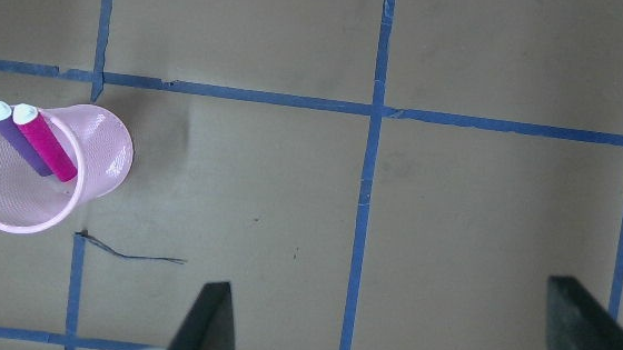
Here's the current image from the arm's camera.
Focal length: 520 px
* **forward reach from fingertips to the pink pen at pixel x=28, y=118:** 0.181 m.
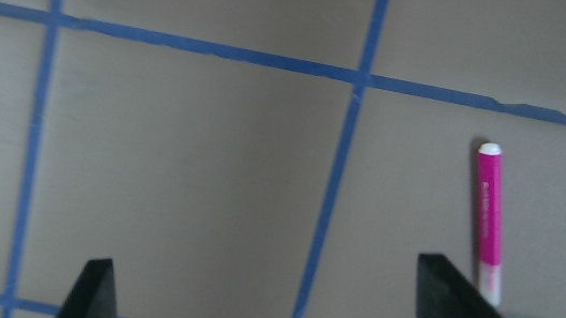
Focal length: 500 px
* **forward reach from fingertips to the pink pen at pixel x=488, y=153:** 0.230 m.
